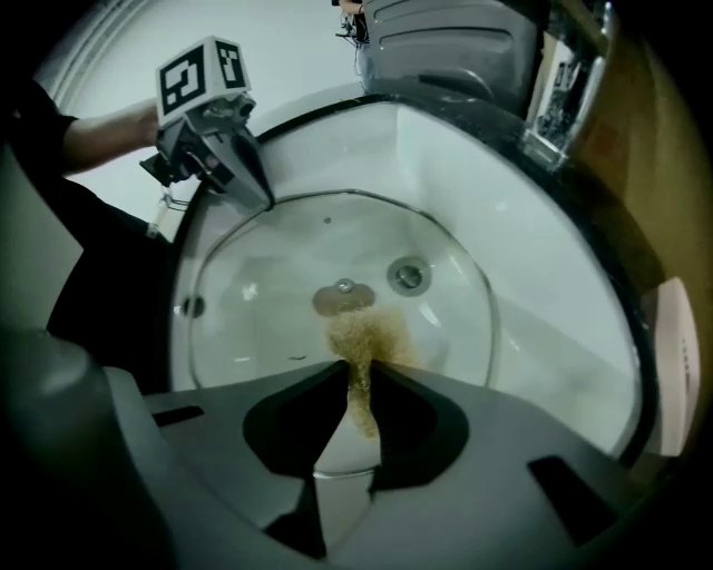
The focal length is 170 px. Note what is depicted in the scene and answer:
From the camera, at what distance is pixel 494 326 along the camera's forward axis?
5.85 inches

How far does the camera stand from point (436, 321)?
0.184m

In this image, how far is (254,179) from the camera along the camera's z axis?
14.8cm

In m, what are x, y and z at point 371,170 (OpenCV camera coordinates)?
(0.023, -0.181, 0.243)

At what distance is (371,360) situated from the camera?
0.361 feet

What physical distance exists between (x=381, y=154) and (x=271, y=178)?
0.181 m

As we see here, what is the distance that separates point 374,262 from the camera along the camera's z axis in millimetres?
230

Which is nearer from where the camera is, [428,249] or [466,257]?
[466,257]

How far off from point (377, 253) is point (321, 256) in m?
0.078

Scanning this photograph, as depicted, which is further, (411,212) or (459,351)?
(411,212)

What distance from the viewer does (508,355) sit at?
12.9cm

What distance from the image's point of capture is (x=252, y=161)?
14.7 centimetres

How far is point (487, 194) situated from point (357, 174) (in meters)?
0.191

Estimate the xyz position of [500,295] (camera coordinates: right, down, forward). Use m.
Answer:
(0.152, 0.014, 0.148)

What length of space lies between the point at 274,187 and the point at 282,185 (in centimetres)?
1.3

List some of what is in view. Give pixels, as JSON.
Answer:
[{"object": "clear round glass lid", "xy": [267, 295]}, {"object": "glass pot lid", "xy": [251, 278]}]

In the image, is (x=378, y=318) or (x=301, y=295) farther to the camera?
(x=301, y=295)

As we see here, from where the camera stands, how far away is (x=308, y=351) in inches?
6.78
